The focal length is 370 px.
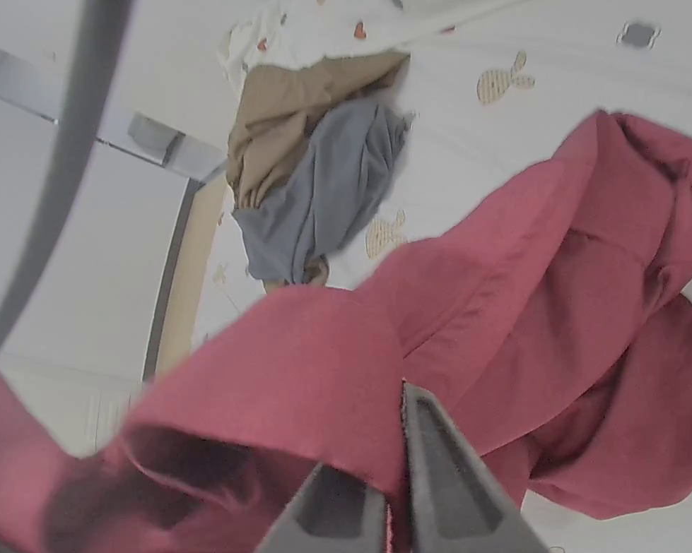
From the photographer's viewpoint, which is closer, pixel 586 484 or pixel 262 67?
pixel 586 484

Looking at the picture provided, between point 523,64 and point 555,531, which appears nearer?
point 555,531

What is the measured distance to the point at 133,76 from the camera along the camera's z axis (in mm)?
1569

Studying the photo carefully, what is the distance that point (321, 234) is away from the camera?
0.522 meters

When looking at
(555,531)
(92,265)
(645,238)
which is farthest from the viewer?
(92,265)

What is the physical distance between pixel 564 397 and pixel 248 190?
0.498 m

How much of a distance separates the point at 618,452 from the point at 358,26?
2.705 ft

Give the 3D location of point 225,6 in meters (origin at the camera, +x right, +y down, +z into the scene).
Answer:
(-0.465, -0.928, 1.070)

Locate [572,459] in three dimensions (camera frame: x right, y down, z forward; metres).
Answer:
(0.145, 0.129, 0.208)

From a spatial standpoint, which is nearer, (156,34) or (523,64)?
(523,64)

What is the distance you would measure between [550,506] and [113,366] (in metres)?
3.081

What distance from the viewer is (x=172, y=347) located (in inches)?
98.89

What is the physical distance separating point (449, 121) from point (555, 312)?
343 millimetres

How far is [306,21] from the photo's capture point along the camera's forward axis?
0.778 m

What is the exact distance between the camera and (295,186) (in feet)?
1.697

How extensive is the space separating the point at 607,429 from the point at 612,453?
0.016m

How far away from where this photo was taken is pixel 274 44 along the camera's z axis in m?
0.887

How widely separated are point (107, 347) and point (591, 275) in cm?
316.4

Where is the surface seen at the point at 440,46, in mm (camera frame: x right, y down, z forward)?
(141, -358, 490)

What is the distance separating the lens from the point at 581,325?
18.3 centimetres

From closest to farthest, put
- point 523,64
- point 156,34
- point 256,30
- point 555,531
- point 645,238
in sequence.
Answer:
point 645,238 < point 555,531 < point 523,64 < point 256,30 < point 156,34

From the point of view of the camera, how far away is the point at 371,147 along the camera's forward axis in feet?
1.584

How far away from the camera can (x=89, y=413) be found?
2.061 metres
